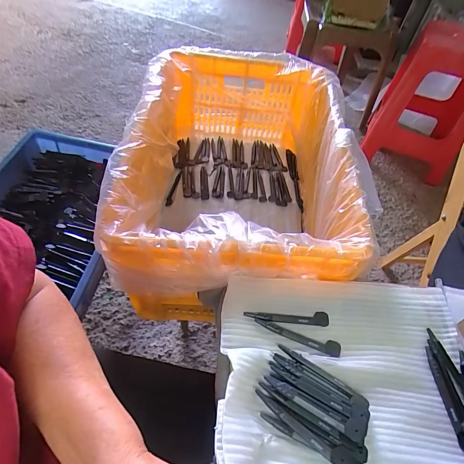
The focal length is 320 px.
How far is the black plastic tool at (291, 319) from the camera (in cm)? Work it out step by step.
Opposite edges: (244, 315), (328, 315)
Real size across the line of sight ≈ 9.6 cm
Apparent size = 328 - 244 = 84 px
Distance = focal length * real size / apparent size = 320 * 9.6 / 84 = 36.6 cm
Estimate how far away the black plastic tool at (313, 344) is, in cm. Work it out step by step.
Opposite edges: (255, 321), (340, 348)
Real size across the line of sight ≈ 10.0 cm
Apparent size = sqrt((340 - 255)^2 + (348 - 321)^2) = 89 px
Distance = focal length * real size / apparent size = 320 * 10.0 / 89 = 36.0 cm
